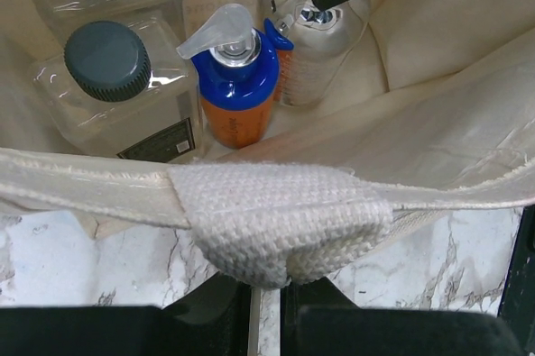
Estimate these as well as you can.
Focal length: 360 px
* **end effector tip to the blue cap near (x=106, y=61) distance:** 114 millimeters.
